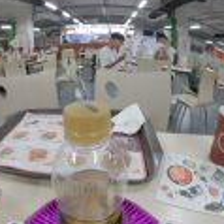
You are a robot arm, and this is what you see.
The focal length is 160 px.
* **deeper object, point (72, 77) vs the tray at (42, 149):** point (72, 77)
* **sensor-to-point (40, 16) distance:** 5.95 m
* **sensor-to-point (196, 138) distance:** 0.43 m
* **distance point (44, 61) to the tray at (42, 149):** 2.55 m
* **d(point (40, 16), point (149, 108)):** 7.59 m
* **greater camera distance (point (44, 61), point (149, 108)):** point (44, 61)
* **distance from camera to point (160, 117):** 0.71 m
